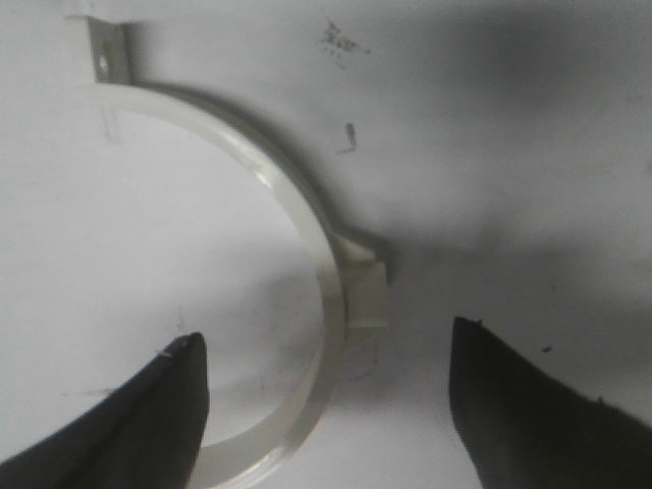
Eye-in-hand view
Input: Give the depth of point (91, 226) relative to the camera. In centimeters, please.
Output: 15.0 centimeters
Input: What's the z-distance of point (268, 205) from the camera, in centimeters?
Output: 14.7 centimeters
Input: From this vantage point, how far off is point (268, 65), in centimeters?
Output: 13.8 centimeters
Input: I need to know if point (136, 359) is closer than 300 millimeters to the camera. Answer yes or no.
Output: yes
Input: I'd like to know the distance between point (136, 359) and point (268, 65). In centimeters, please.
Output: 9.9 centimeters
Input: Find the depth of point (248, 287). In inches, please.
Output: 6.0 inches
